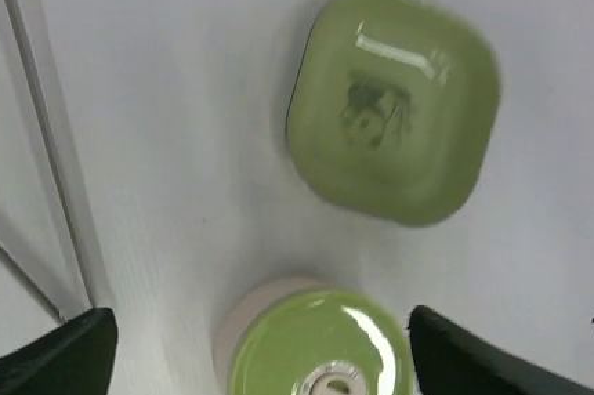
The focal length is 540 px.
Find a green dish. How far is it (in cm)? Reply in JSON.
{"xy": [395, 91], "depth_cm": 39.8}
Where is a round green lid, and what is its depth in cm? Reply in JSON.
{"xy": [322, 370], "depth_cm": 31.9}
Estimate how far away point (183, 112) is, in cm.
36.7
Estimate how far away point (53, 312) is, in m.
0.357
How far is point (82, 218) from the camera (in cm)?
35.7
